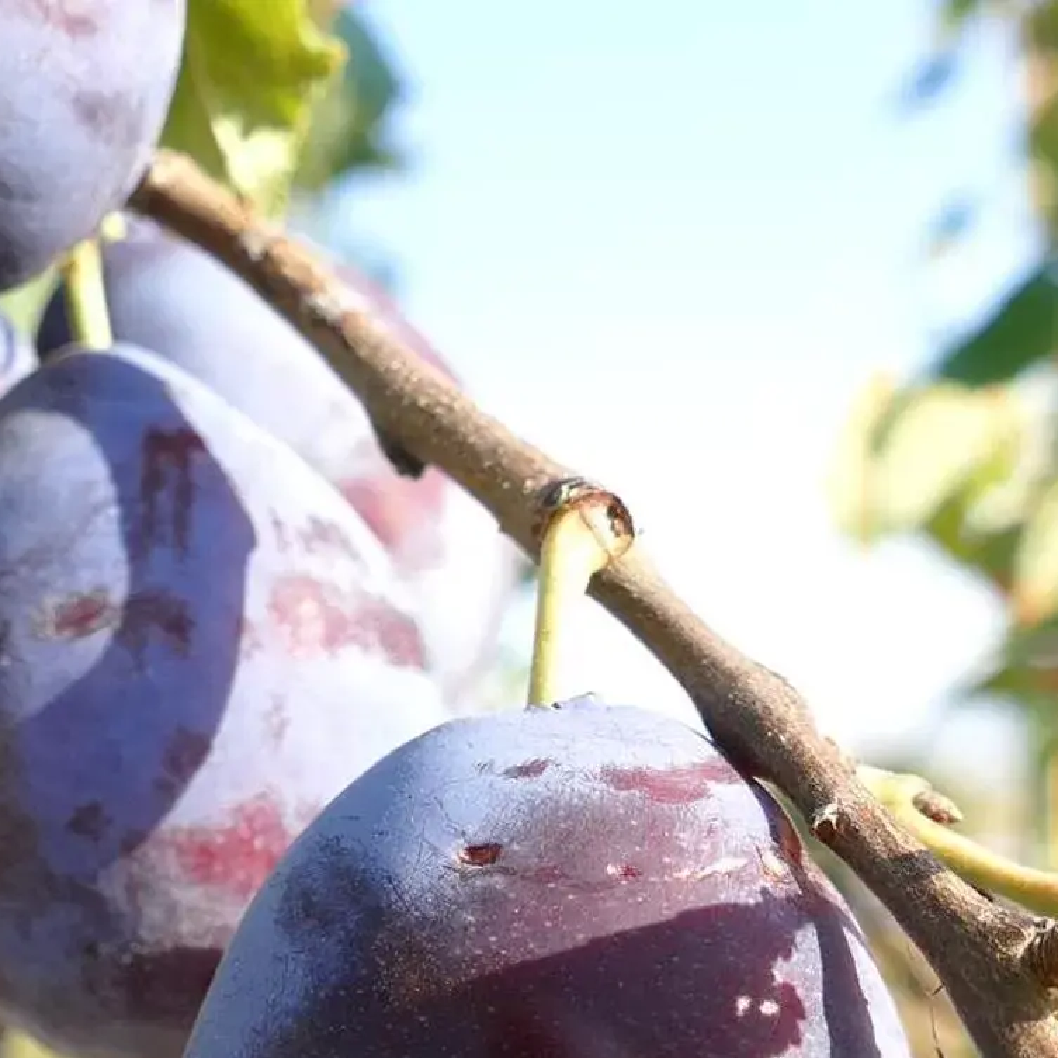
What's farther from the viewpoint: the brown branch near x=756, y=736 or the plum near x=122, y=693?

The plum.

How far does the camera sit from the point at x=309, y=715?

22.1 centimeters.

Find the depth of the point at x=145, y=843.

21.9 centimeters.

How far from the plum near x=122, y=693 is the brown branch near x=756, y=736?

5.2 centimeters.

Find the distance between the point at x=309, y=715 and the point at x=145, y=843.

1.5 centimeters.

